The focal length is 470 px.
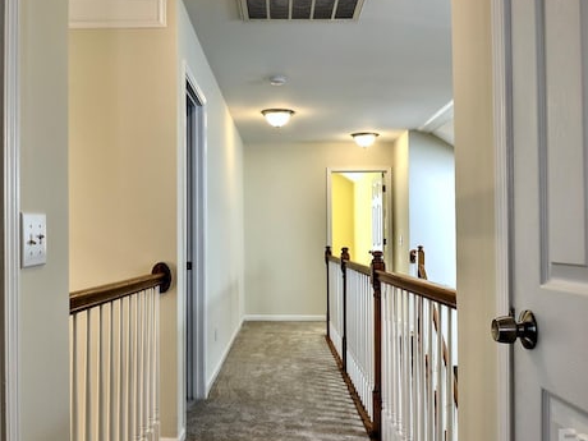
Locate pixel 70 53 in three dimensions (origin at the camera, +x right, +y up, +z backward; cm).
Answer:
(-120, 90, -251)

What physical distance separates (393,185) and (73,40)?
493cm

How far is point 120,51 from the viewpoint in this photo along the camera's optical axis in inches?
100

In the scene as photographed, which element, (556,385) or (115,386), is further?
(115,386)

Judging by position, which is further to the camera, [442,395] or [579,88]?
[442,395]

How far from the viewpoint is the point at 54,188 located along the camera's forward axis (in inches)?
44.9

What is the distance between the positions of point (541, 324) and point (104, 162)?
7.51 ft

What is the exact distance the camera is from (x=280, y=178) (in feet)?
21.6

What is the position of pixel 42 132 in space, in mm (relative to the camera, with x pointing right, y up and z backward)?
(-587, 205, -1084)

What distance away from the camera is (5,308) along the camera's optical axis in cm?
89

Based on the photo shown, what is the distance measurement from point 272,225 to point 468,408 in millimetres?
5299

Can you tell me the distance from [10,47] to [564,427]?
49.1 inches

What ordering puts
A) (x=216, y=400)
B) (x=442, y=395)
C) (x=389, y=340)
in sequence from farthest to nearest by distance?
(x=216, y=400), (x=389, y=340), (x=442, y=395)

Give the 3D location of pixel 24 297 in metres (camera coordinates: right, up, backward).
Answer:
(-0.57, -0.16, -0.97)

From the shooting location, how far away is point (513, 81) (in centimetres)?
98

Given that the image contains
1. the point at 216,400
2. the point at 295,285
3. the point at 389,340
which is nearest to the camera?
the point at 389,340

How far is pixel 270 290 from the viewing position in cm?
653

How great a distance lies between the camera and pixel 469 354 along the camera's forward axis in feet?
4.33

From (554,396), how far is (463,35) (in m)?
1.00

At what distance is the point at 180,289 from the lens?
2.54 meters

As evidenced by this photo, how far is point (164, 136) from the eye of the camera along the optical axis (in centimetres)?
253

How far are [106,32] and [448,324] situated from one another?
2272 millimetres

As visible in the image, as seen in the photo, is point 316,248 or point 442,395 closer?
point 442,395
